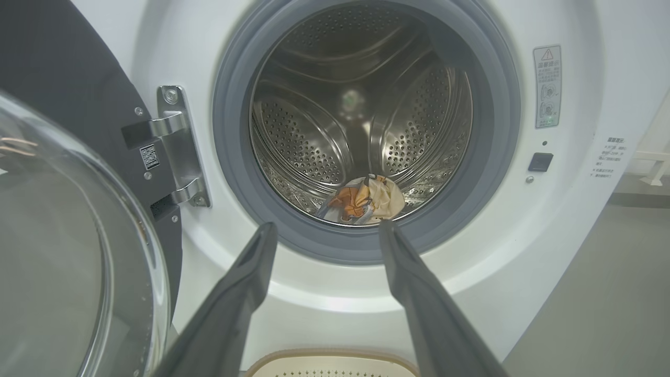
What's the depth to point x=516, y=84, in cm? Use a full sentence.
Point x=516, y=84 appears at a camera distance of 24.3 cm.
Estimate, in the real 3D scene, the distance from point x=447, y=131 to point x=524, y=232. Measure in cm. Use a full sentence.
The actual distance between point x=447, y=131 and point x=524, y=232 is close to 32.9 cm.
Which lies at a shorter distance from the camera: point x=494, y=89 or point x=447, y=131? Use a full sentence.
Comparing point x=494, y=89 and point x=447, y=131, the smaller distance from the camera belongs to point x=494, y=89.
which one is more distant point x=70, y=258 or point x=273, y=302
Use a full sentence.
Between point x=70, y=258 and point x=273, y=302, the object deeper in the scene is point x=273, y=302.
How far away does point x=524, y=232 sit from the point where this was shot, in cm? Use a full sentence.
The camera sees point x=524, y=232 at a depth of 31.5 cm.
